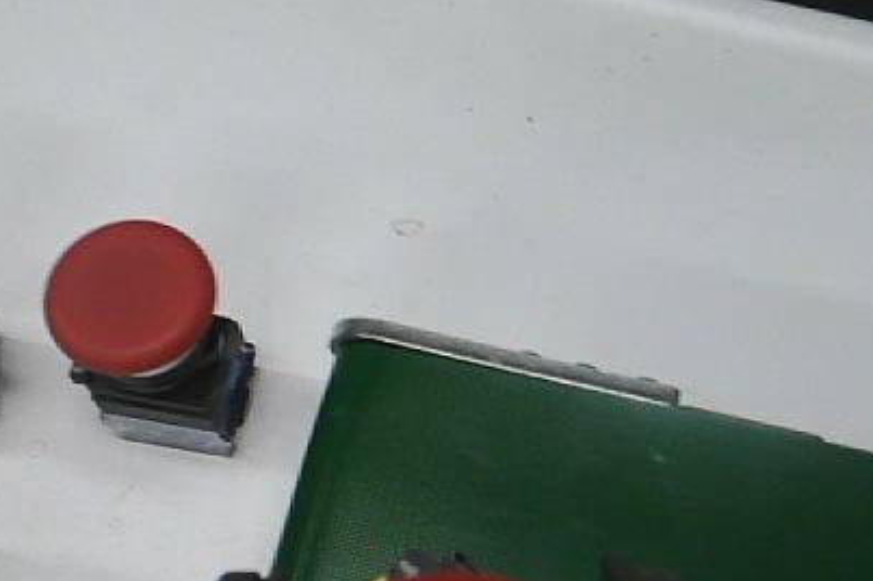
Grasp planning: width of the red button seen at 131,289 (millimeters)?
37 millimeters.
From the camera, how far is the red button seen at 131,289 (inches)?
9.4 inches.
